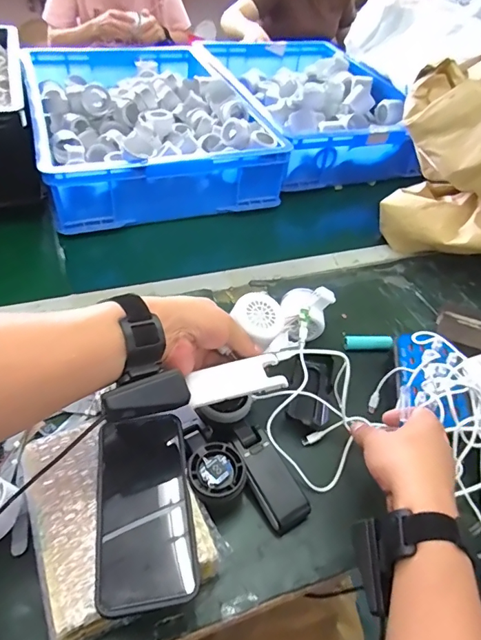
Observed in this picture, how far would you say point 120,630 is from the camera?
36.8 cm

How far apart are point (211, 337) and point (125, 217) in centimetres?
41.0

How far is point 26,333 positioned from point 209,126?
0.659 meters

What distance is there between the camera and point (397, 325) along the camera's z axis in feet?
2.174

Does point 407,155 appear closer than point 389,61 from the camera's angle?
Yes

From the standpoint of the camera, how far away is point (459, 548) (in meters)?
0.301

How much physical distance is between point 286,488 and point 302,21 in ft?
5.885

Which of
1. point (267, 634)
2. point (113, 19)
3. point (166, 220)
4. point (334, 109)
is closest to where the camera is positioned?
point (267, 634)

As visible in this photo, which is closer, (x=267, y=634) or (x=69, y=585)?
(x=69, y=585)

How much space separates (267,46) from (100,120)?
0.641 m

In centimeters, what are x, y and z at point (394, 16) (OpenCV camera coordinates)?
(38.4, -75.7, 109.7)

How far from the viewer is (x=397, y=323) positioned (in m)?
0.666

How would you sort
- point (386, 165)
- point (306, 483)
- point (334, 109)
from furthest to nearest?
point (334, 109) → point (386, 165) → point (306, 483)

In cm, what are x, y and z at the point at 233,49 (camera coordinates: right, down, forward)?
(-1.8, -72.3, 117.6)

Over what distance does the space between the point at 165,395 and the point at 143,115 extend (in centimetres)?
62.8

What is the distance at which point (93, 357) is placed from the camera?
340mm

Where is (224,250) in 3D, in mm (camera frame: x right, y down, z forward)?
(-31, -141, 884)

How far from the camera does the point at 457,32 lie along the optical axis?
0.954 m

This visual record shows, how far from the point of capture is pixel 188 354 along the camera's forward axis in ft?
1.374

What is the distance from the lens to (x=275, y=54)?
1226 millimetres

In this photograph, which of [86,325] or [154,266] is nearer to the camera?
[86,325]

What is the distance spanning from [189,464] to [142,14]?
137.8 centimetres

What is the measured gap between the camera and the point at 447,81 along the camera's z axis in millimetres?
681
